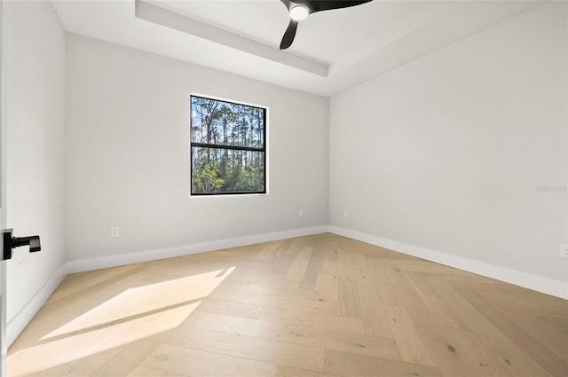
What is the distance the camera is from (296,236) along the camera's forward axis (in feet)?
13.2

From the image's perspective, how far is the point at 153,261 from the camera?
2783mm

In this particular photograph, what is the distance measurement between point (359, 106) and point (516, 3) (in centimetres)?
192

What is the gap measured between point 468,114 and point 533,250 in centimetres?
140

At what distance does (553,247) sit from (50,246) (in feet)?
13.7

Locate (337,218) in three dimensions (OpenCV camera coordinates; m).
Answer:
(0.93, 0.52, 4.24)

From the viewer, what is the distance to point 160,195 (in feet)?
9.42

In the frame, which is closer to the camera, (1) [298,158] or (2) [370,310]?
(2) [370,310]

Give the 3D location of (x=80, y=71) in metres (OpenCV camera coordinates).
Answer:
(-2.03, -1.17, 2.44)

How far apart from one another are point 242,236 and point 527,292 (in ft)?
9.87

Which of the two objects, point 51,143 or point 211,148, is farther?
point 211,148

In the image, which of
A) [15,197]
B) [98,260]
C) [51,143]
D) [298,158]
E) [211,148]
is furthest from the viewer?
[298,158]

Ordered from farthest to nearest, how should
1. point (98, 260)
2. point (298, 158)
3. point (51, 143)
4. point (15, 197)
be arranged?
point (298, 158)
point (98, 260)
point (51, 143)
point (15, 197)

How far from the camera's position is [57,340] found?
4.69 feet

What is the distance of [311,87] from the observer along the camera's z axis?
3883 millimetres

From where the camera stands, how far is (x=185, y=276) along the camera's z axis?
2381 millimetres

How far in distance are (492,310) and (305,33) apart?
3.13 m

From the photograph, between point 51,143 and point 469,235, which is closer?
point 51,143

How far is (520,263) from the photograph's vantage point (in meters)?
2.22

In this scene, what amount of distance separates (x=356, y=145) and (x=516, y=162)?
197cm

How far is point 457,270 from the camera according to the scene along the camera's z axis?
2.56 m

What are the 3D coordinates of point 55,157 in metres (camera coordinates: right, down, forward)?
(-1.98, -0.27, 2.12)

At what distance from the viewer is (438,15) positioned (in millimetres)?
2232
